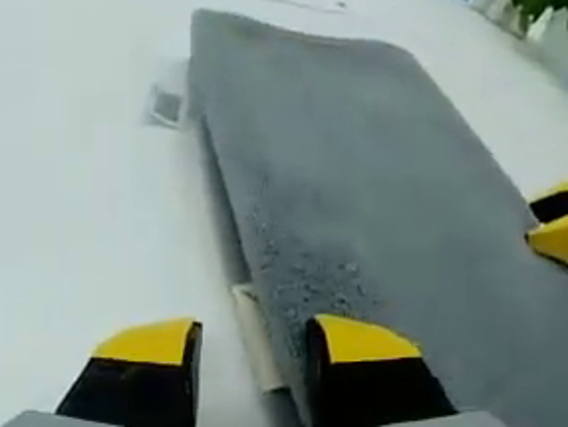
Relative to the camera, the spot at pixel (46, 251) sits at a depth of 13.2 cm.
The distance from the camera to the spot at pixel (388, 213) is 17.9 cm.
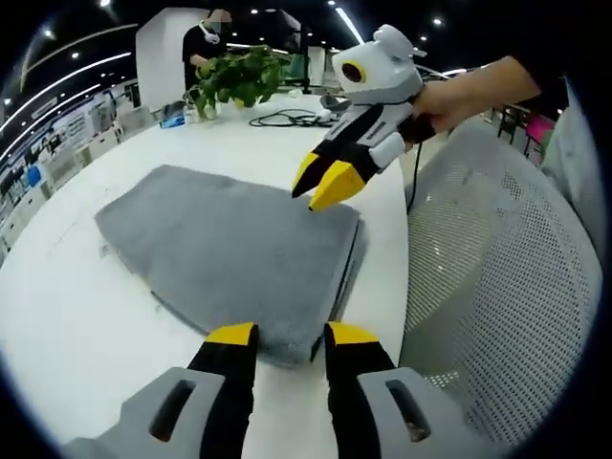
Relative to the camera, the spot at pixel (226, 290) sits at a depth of 15.2 cm.
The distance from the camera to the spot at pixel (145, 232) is 19.4 cm.
